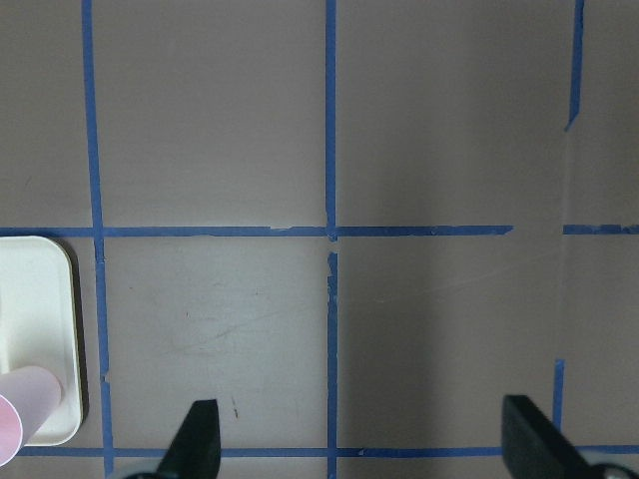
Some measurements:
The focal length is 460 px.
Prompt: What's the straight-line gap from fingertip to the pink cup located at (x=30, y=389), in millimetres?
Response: Around 413 millimetres.

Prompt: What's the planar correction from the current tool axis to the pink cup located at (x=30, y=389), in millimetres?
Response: 293 millimetres to the left and 116 millimetres down.

